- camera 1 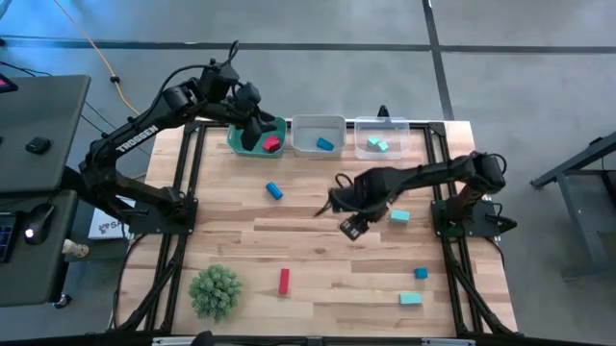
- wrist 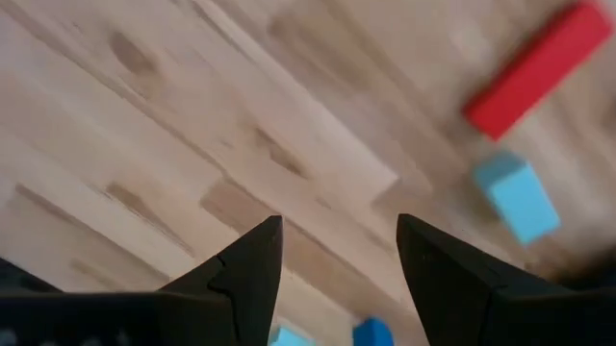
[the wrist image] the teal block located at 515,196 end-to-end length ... 0.068 m
